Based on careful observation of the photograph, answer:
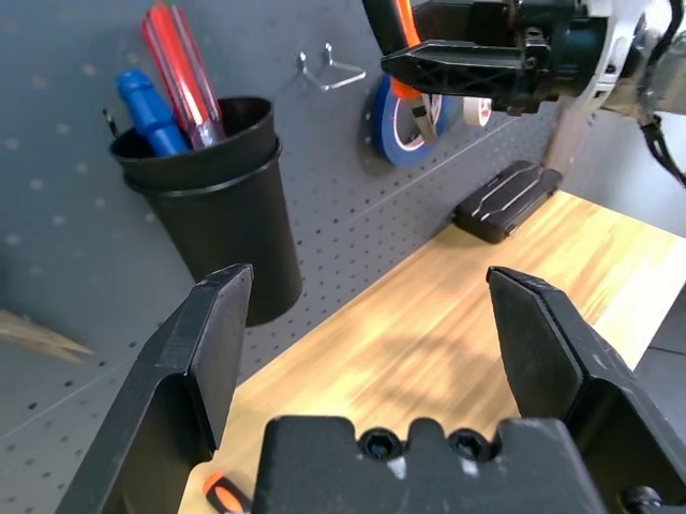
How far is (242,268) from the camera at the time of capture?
4.69 inches

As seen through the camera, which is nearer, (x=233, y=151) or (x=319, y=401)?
(x=233, y=151)

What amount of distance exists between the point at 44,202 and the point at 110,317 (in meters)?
0.099

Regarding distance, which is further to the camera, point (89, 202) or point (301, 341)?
point (301, 341)

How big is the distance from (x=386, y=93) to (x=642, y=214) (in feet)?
2.873

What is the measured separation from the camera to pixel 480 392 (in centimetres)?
43.1

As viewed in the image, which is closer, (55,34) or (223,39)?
(55,34)

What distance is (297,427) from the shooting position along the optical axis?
6.0cm

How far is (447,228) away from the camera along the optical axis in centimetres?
63.9

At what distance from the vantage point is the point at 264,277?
23.8cm

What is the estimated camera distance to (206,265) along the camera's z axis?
227 mm

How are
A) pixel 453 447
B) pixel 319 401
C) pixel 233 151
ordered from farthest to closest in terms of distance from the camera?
pixel 319 401 → pixel 233 151 → pixel 453 447

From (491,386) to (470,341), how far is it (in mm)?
59

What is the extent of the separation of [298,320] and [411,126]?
24.7cm

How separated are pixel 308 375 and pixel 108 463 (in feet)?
1.332

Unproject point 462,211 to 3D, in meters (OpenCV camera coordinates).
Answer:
(0.180, -0.067, 0.623)

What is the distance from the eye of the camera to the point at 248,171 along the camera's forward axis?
196mm

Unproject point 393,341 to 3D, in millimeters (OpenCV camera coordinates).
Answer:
(61, 98, 485)

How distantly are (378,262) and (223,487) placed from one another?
0.303 m

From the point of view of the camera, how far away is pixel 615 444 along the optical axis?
75 millimetres

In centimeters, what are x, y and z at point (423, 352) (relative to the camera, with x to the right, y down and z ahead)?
(9.3, 10.9, 47.2)

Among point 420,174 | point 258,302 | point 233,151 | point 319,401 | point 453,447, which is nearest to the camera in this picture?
point 453,447

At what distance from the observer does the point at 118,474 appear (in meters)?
0.061
